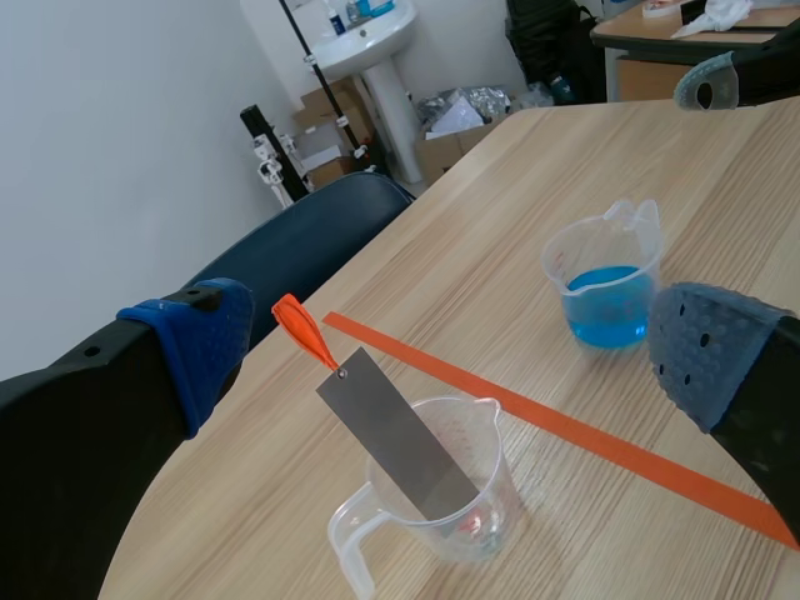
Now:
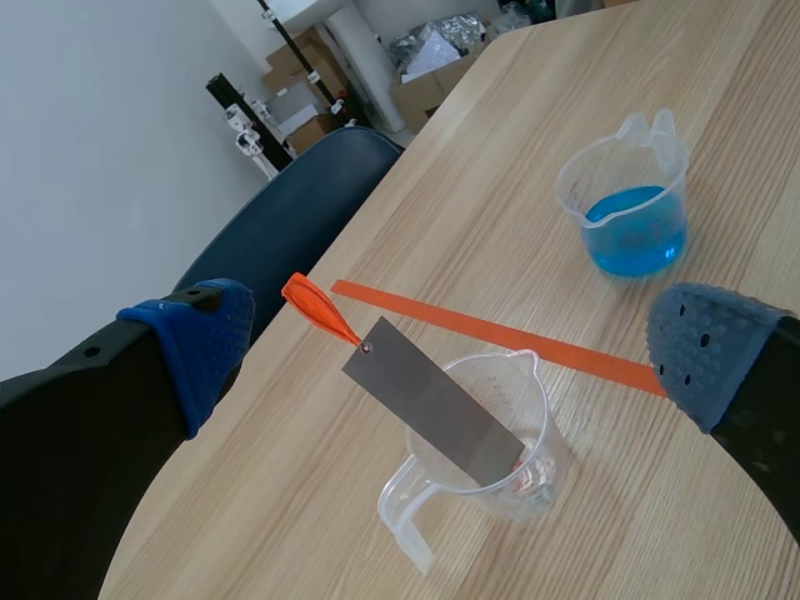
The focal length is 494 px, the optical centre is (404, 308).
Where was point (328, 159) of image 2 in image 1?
[340, 198]
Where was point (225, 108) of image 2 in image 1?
[254, 136]
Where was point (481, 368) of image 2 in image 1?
[448, 410]
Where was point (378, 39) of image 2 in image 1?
[408, 96]
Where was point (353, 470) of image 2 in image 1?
[312, 495]
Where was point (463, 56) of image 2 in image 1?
[486, 124]
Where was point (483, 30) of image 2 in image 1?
[508, 103]
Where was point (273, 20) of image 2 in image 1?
[313, 65]
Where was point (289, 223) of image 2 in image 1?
[294, 251]
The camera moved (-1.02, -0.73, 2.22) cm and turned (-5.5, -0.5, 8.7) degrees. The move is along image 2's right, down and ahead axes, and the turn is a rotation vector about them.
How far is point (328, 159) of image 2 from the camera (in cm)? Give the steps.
In image 1: (340, 198)
Lens distortion: small
With the camera's turn undone = (340, 198) rotated by (5.5, 0.5, -8.7) degrees = (323, 158)
Parallax in x = 323 - 328 = -5 px, too small to triangulate
Estimated depth ≈ 74.0 cm
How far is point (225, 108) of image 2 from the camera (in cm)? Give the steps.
In image 1: (254, 136)
Lens distortion: small
With the camera's turn undone = (254, 136) rotated by (5.5, 0.5, -8.7) degrees = (224, 107)
Parallax in x = 224 - 225 = -1 px, too small to triangulate
Estimated depth ≈ 181.1 cm
